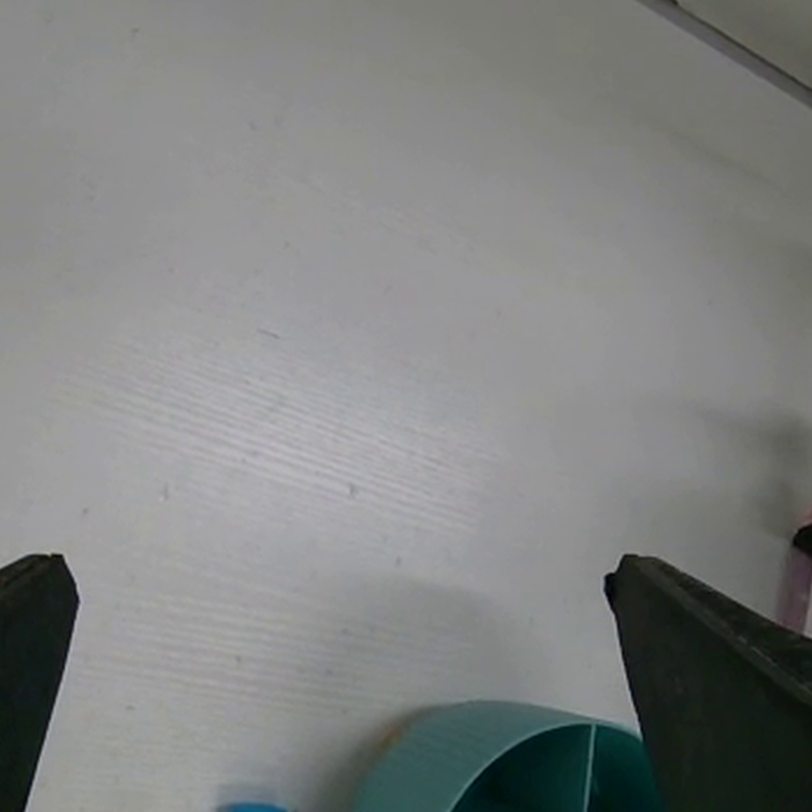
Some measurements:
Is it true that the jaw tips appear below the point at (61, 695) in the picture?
No.
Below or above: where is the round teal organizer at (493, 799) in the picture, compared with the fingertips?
Below.
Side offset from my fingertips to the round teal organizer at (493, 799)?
2.3 inches to the right.
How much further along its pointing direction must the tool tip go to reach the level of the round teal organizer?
2.4 inches.
